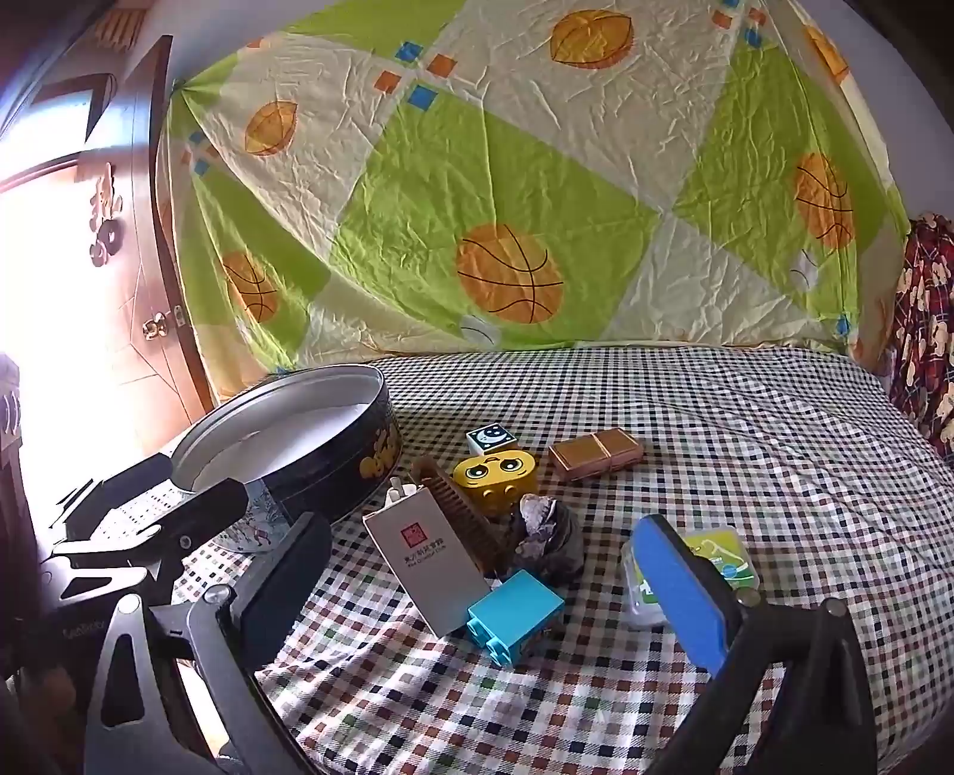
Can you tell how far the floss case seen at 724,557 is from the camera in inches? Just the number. 6.5
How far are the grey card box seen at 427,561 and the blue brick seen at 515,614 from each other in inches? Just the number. 2.1
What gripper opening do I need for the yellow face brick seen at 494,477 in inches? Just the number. 2.1
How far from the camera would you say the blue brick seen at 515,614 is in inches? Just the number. 6.3
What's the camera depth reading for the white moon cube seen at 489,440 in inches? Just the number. 12.3
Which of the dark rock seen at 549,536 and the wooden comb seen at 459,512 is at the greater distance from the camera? wooden comb
